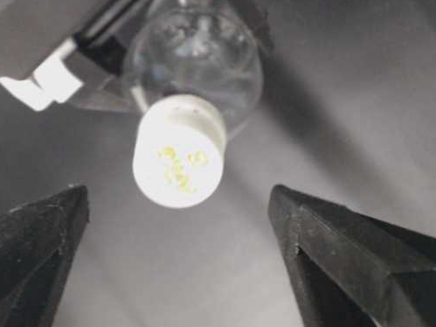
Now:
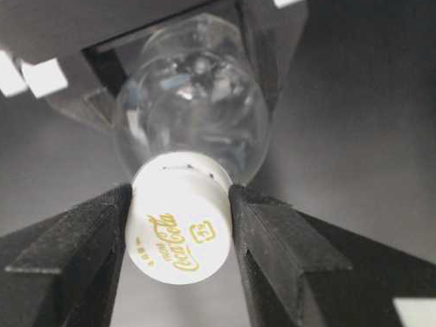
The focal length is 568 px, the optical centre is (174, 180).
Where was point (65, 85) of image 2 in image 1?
[81, 85]
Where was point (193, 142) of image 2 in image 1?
[191, 92]
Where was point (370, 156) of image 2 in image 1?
[392, 39]
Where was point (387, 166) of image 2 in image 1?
[413, 42]
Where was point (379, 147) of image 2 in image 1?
[397, 28]
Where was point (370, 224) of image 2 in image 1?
[419, 103]
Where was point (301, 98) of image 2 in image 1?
[304, 13]
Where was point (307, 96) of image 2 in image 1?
[310, 9]
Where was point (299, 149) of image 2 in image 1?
[322, 60]
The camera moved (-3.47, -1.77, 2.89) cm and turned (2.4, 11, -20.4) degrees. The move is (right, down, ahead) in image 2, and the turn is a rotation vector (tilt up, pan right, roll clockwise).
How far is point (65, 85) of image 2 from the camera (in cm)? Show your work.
Same point in image 1: (81, 85)
Lens distortion: small
With the camera's turn undone = (81, 85) rotated by (-2.4, -11, 20.4) degrees = (5, 58)
Parallax in x = 5 - 65 = -60 px
Pixels from centre = 5 - 174 = -169 px
Depth = (focal length · move right - pixels from centre · move ahead) / parallax = (568 · (-3.47) - (-169) · 2.89) / (-60) = (-1970.96 - (-488.41)) / (-60) = -1482.55 / (-60) = 24.7 cm
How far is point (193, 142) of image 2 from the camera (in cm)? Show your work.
Same point in image 1: (191, 92)
Lens distortion: small
With the camera's turn undone = (191, 92) rotated by (-2.4, -11, 20.4) degrees = (109, 107)
Parallax in x = 109 - 193 = -84 px
Pixels from centre = 109 - 174 = -65 px
Depth = (focal length · move right - pixels from centre · move ahead) / parallax = (568 · (-3.47) - (-65) · 2.89) / (-84) = (-1970.96 - (-187.85)) / (-84) = -1783.11 / (-84) = 21.2 cm
